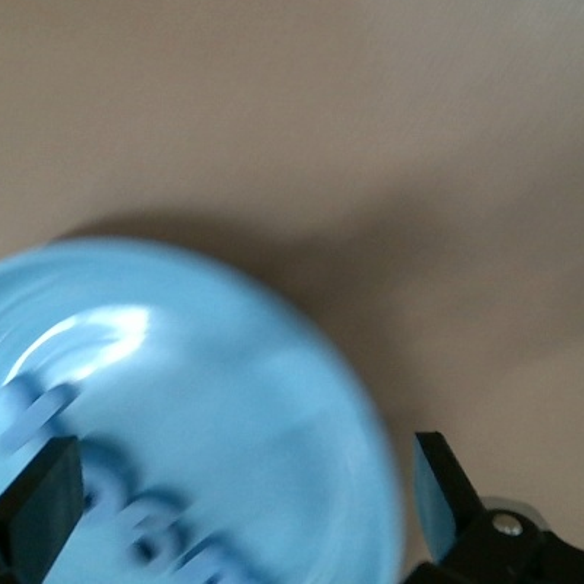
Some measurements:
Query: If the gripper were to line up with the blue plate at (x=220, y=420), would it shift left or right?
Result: Left, I think.
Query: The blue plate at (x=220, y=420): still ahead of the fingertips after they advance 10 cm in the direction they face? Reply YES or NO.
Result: NO
